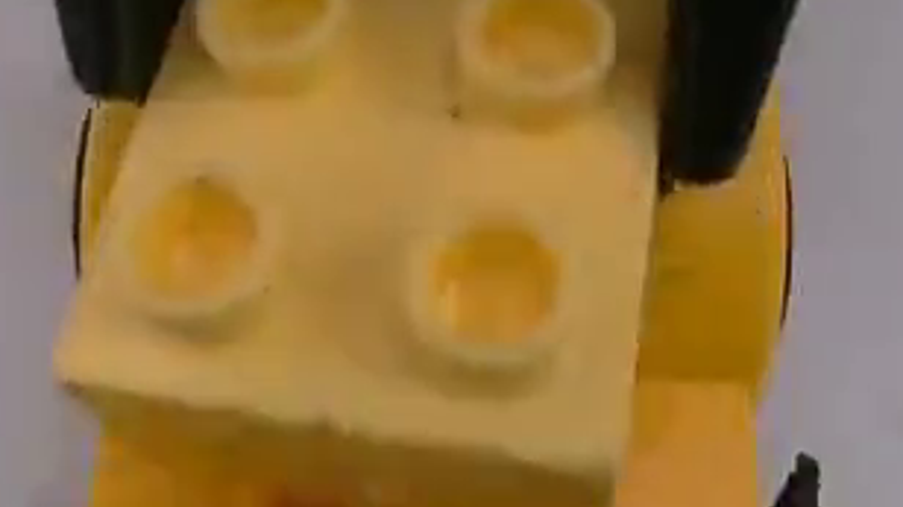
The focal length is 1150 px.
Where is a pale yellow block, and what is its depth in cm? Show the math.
Pixel: (300, 376)
Edge pixels: (119, 170), (649, 230)
Apparent size = √((649 - 119)² + (230 - 170)²) = 533 px
Real size ≈ 3.5 cm
Depth = focal length · real size / apparent size = 1150 · 3.5 / 533 = 7.6 cm
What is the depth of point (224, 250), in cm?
7.5
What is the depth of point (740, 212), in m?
0.086
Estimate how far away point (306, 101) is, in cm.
7.8
